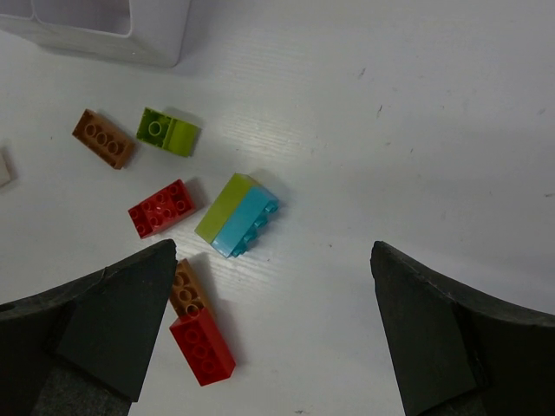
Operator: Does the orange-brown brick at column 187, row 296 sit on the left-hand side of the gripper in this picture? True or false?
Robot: True.
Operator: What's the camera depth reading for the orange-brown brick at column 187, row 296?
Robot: 12.7 inches.
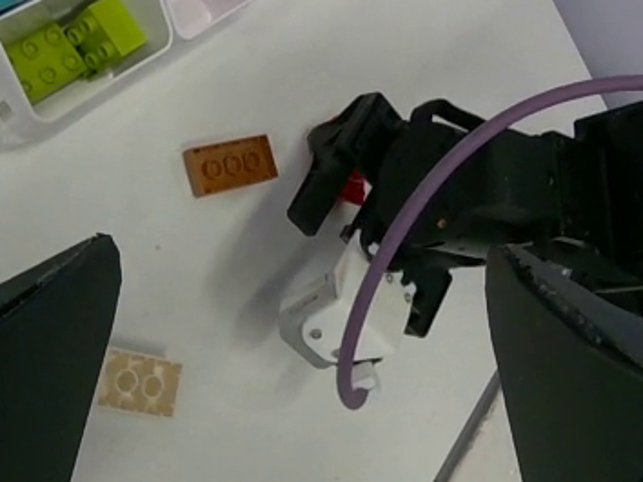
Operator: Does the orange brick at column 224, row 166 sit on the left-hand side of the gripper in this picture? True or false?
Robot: True.
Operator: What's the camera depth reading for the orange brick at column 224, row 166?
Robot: 18.3 inches.
